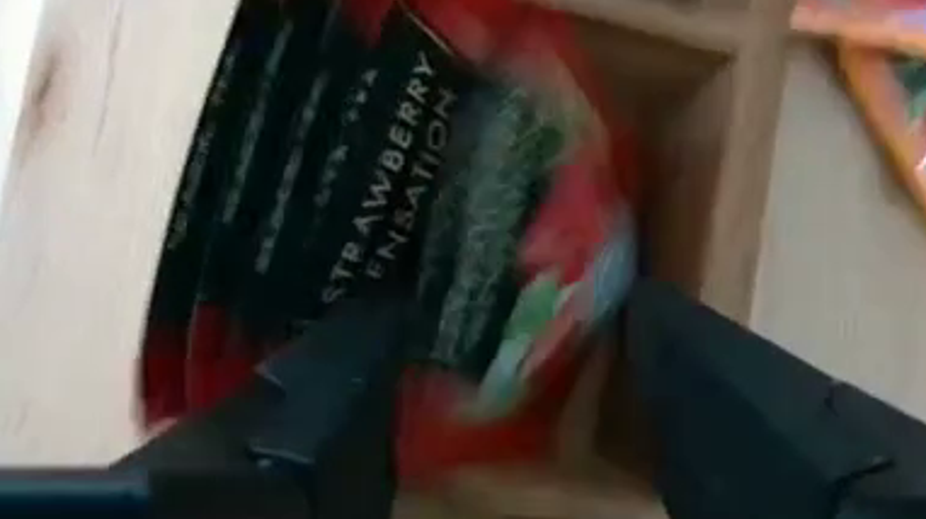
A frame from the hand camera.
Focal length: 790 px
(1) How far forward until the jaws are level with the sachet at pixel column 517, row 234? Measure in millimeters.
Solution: 12 mm.
